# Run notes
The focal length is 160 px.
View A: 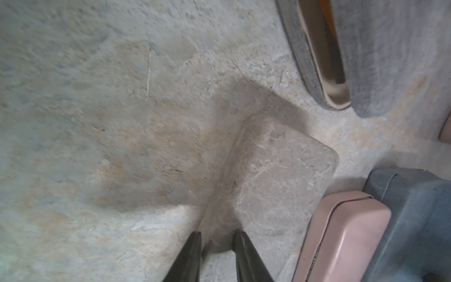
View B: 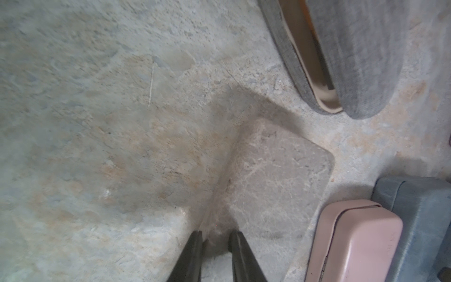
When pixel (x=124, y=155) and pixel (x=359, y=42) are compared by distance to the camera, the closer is pixel (x=359, y=42).
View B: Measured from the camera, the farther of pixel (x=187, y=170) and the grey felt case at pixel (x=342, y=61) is pixel (x=187, y=170).
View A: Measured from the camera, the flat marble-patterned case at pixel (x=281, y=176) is 9.1 centimeters away.
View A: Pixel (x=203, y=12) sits 8.2 centimeters from the camera.
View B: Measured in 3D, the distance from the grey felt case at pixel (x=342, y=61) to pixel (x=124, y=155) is 12.1 centimeters.
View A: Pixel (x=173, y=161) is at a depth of 9.9 centimeters.
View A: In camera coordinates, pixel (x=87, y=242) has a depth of 9.8 centimeters.
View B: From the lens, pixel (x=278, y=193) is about 9.4 centimeters away.
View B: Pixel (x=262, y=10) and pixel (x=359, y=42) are 5.3 centimeters apart.
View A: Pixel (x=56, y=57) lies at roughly 7.0 centimeters from the camera.
